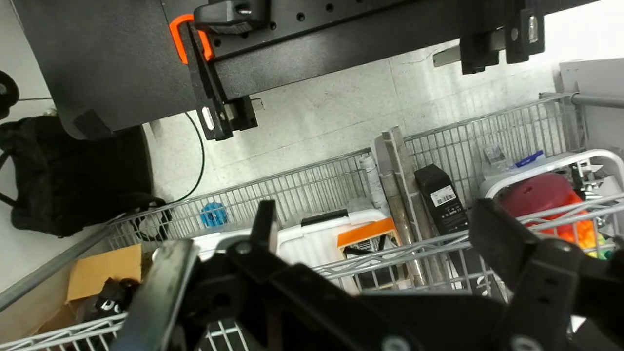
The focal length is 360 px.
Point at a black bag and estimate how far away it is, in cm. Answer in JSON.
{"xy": [73, 180], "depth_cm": 81.5}
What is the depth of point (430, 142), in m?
0.984
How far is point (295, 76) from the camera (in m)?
0.333
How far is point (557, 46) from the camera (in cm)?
96.2
